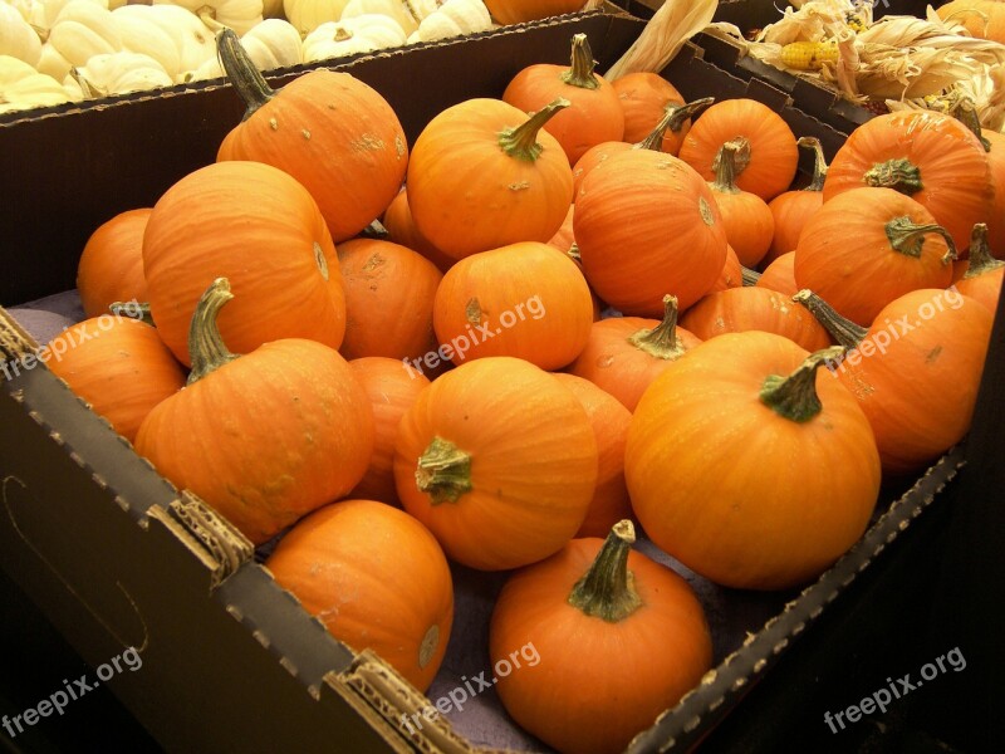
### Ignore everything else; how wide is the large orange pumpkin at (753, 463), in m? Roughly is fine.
I'd say 0.17 m.

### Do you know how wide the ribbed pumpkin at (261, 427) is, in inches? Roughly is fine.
Looks like 5 in.

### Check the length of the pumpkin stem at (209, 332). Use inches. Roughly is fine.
It's 3 in long.

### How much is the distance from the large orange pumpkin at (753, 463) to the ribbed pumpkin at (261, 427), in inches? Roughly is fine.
Best guess: 12 in.

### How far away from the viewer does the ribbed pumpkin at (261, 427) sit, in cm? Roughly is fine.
It's about 86 cm away.

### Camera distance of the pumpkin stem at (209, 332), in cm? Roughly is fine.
I'd estimate 89 cm.

